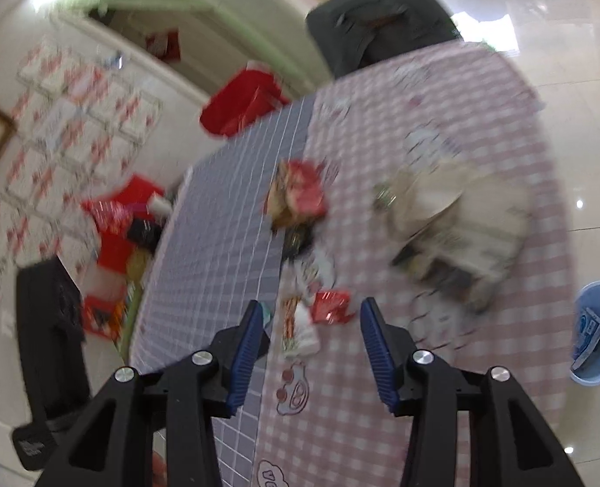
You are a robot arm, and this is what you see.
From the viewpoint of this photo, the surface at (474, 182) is 20 cm away.
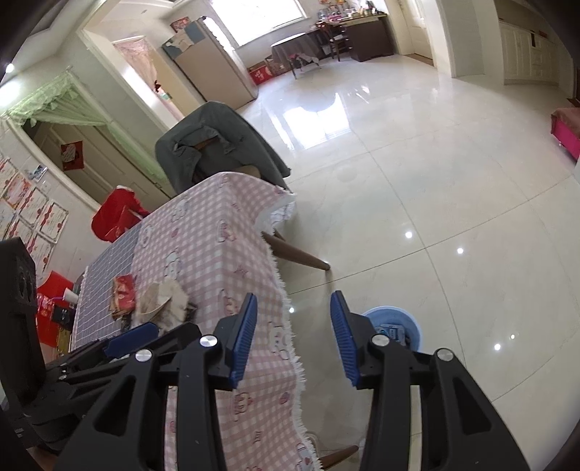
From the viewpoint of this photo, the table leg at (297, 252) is 82 cm away.
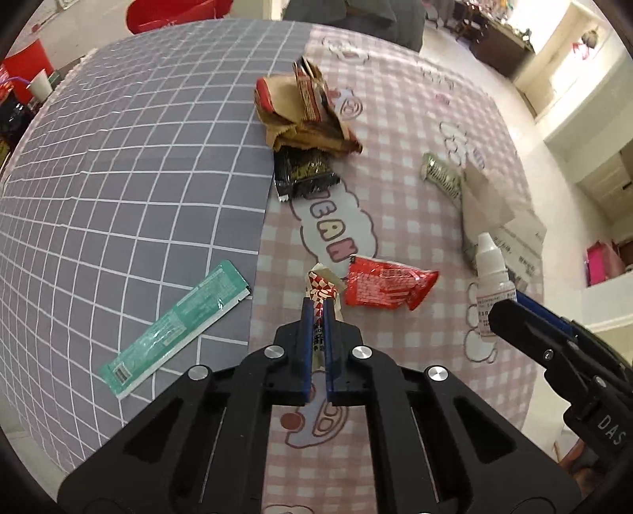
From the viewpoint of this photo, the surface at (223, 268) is 17 cm away.
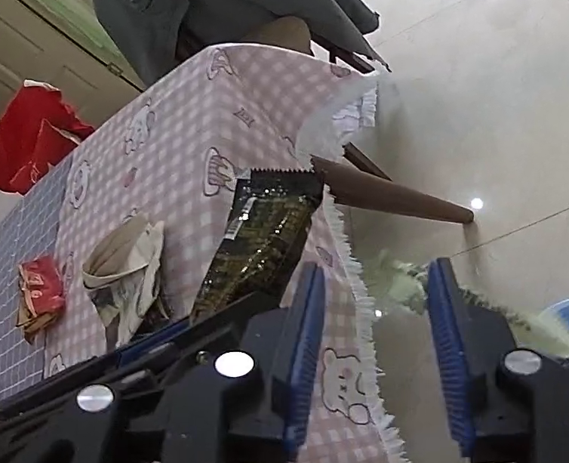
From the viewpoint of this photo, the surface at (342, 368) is 46 cm away.
